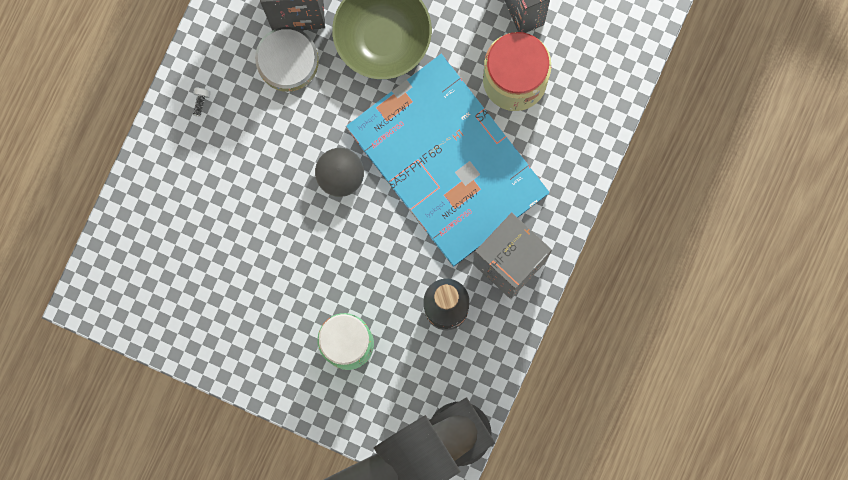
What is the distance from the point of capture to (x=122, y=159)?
2919 mm

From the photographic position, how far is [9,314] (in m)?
3.63

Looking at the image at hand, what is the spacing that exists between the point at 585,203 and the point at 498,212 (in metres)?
0.12

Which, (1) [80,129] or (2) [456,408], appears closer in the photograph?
(2) [456,408]

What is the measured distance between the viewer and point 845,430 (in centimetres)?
359.4

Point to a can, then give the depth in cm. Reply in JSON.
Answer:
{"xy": [286, 59], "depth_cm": 289.4}

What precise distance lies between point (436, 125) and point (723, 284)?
2.960ft

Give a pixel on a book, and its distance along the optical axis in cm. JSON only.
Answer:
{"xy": [446, 159], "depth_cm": 289.5}

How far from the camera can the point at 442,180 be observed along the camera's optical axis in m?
2.89

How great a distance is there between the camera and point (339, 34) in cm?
290.1

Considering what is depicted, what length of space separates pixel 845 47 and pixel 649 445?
76.2 centimetres

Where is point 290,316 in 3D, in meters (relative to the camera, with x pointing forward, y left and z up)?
(2.896, 0.182, -0.104)

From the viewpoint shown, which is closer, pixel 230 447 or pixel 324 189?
pixel 324 189

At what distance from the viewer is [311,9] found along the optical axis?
9.190 ft

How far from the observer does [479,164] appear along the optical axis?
289.4 cm

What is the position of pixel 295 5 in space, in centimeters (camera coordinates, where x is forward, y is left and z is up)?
(276.9, 16.7, 30.5)

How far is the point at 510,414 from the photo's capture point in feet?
11.82

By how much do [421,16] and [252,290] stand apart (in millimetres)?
439
